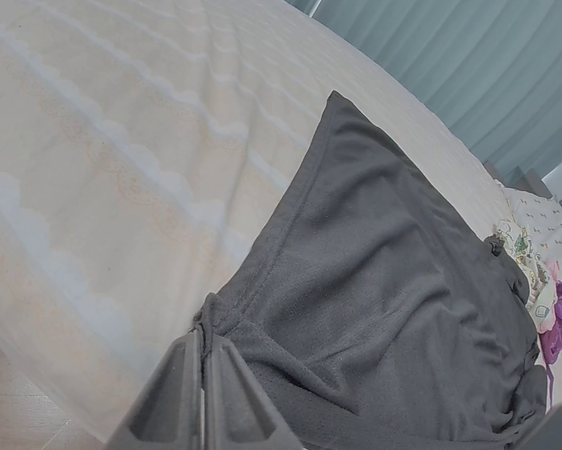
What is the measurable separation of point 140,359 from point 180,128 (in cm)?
15.1

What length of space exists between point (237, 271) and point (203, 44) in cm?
28.5

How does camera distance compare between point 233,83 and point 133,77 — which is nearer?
point 133,77

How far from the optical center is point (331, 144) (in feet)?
0.85

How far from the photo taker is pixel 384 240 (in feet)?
0.68

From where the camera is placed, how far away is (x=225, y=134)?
0.19 m

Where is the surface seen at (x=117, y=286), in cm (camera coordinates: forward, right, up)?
(9.8, -7.0, -2.9)

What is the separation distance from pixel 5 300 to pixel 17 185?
5.9 cm

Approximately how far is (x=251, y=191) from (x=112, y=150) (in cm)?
9.4

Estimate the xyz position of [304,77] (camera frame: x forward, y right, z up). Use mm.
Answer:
(383, 47, 229)

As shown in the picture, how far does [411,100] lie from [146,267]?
1.18 metres

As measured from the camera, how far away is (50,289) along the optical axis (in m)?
0.08

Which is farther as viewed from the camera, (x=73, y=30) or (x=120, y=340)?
(x=73, y=30)

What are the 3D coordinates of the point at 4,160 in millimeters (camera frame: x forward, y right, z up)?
(85, -144, 34)

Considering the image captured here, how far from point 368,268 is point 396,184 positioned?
13.2 centimetres

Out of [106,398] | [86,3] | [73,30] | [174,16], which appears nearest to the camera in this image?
[106,398]

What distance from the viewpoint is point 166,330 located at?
10.2 cm

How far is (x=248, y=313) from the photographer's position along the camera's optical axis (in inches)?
4.62

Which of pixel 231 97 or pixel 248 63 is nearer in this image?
pixel 231 97

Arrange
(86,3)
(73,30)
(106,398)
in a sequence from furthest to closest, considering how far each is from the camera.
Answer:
(86,3) → (73,30) → (106,398)

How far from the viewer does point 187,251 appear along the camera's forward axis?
0.414ft

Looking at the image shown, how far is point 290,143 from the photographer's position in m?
0.24

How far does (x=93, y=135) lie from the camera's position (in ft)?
0.41
